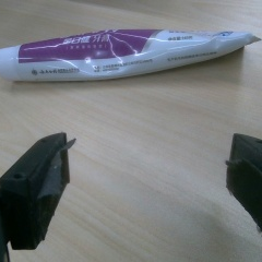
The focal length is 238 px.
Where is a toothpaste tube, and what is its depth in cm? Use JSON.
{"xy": [118, 51], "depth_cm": 17.8}
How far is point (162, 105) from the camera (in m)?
0.174
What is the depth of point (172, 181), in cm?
14.3
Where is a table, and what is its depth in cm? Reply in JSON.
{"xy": [146, 180], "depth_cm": 14.6}
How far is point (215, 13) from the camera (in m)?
0.222
